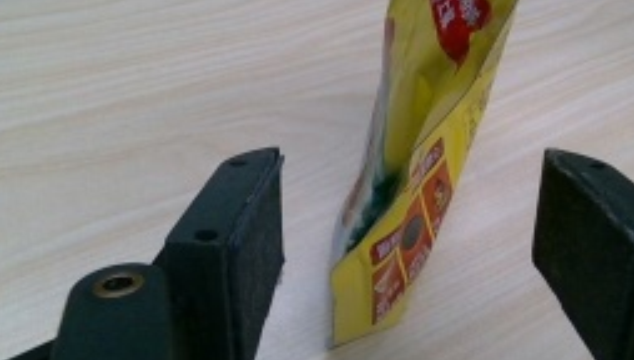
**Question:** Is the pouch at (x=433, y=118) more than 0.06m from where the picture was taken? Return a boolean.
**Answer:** true

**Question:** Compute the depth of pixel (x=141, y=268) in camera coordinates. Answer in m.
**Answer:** 0.078m

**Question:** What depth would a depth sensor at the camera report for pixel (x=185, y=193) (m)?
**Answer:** 0.210m

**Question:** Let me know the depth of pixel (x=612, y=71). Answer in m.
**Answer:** 0.279m

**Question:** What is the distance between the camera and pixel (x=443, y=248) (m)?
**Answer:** 0.199m

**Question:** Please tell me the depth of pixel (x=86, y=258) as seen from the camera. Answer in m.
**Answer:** 0.190m

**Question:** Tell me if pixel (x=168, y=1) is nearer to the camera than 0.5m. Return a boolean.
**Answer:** true

